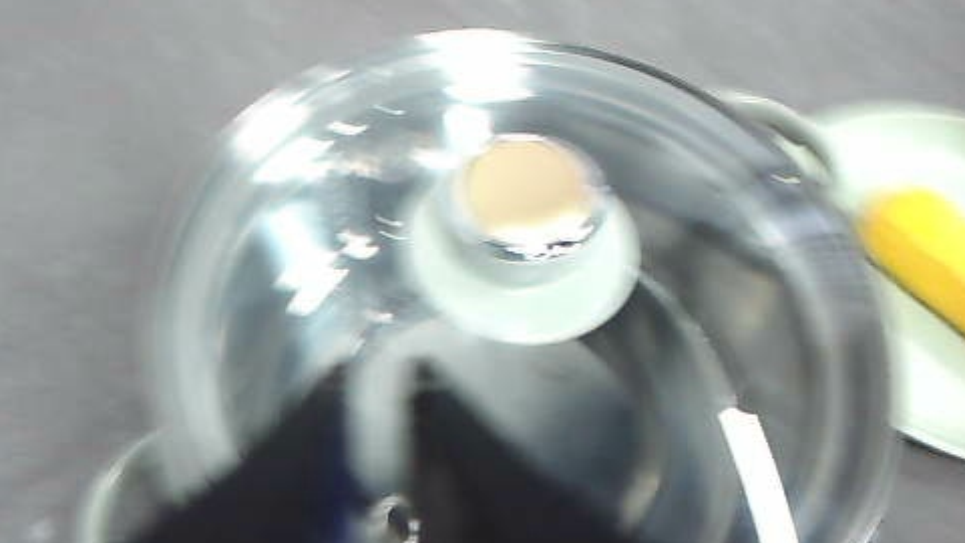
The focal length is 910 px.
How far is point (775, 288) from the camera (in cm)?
33.6
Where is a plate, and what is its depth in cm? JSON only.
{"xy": [885, 145], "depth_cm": 50.9}
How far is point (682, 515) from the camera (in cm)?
36.0
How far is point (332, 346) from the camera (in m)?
0.39
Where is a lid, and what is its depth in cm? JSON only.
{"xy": [541, 220], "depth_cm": 25.4}
